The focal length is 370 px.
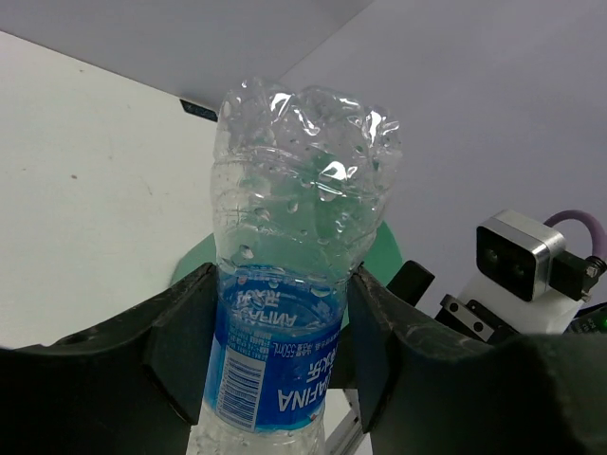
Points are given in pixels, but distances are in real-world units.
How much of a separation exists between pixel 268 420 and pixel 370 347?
0.181ft

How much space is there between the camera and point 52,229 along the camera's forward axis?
1.355ft

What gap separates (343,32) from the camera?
76.5 centimetres

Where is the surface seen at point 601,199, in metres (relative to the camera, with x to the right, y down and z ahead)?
(0.474, -0.049, 0.572)

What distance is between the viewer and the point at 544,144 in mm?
605

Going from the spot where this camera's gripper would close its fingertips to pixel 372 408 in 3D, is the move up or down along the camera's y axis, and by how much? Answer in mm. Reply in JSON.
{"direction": "down", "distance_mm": 29}

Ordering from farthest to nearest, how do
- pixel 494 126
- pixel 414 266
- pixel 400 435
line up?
pixel 494 126 > pixel 414 266 > pixel 400 435

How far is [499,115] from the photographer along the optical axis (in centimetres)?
63.7

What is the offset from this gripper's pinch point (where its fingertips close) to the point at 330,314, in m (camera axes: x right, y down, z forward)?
(0.017, 0.012, -0.022)

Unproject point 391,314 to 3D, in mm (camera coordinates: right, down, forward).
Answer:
(23, 21, 92)

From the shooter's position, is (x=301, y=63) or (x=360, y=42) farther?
(x=301, y=63)

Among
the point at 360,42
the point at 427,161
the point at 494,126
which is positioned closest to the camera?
the point at 494,126

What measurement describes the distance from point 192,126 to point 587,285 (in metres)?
0.692

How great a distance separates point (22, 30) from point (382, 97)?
23.14 inches

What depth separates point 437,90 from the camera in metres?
0.684

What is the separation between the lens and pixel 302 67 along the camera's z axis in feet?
2.665

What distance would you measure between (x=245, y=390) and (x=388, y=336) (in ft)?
0.220

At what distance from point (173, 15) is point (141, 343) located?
63.0 cm

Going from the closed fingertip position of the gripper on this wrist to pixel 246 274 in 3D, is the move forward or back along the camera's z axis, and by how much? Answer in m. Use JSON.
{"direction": "back", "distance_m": 0.025}

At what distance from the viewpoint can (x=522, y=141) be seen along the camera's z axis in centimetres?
62.2

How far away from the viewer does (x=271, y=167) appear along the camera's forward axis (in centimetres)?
12.9

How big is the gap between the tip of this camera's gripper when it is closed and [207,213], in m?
0.524

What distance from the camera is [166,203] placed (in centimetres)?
57.9

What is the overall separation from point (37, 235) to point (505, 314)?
0.443m

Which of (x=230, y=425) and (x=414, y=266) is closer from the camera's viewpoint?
(x=230, y=425)

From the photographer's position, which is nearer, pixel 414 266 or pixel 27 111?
pixel 414 266

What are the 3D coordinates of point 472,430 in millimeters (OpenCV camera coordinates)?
(23, 26, 48)
